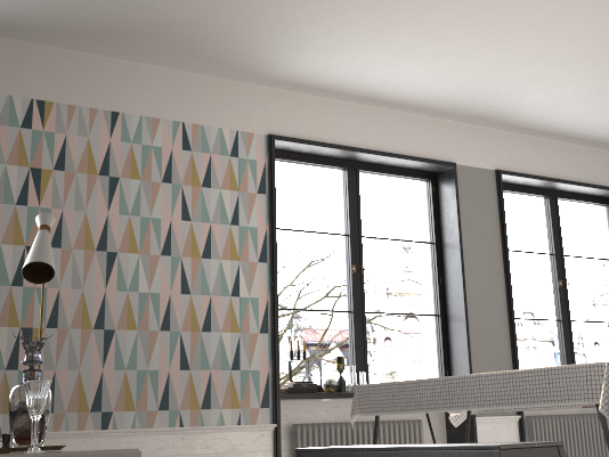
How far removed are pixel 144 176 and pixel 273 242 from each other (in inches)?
41.6

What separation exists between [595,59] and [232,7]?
2753 millimetres

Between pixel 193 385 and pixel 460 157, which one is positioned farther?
pixel 460 157

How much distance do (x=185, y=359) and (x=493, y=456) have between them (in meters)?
2.89

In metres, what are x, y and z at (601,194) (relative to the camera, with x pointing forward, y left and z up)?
(9.56, -2.83, 0.32)

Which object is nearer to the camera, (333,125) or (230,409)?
(230,409)

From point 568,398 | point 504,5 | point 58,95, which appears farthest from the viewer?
point 58,95

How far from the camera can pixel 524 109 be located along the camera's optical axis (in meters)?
8.22

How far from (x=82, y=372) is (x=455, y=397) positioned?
2.35 m

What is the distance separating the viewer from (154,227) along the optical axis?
6760 millimetres

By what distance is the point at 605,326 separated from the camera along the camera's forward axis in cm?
5546

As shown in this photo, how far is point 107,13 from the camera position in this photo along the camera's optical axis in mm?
6036

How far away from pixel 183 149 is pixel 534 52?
2.53 meters

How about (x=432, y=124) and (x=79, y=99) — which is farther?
(x=432, y=124)

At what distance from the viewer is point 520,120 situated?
8.50 m

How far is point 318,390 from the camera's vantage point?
750 centimetres

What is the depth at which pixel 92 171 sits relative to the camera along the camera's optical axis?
6.58m

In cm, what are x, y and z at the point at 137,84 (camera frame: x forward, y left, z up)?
(686, 114, 98)

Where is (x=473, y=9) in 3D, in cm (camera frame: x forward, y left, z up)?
(613, -105, 135)

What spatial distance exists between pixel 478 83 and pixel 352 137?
1059 millimetres

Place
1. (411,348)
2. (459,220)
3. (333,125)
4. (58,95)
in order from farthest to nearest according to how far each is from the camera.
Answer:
(411,348), (459,220), (333,125), (58,95)

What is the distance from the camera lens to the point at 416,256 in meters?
48.8

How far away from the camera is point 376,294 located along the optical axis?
47.1 metres
